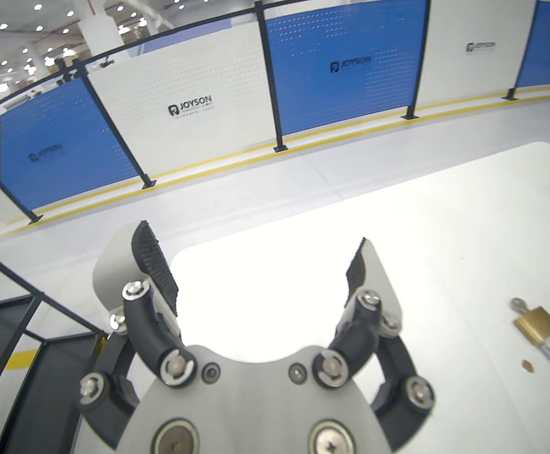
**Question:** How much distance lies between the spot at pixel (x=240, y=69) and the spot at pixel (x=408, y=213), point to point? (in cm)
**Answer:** 186.3 centimetres

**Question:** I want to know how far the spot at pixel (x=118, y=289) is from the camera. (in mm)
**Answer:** 86 millimetres

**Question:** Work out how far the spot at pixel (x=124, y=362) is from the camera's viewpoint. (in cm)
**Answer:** 7.6 centimetres

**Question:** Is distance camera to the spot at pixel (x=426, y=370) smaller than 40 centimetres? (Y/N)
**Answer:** Y

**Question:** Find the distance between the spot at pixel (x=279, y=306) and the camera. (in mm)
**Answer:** 293 millimetres

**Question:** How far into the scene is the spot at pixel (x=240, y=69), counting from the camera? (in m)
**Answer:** 1.649 metres

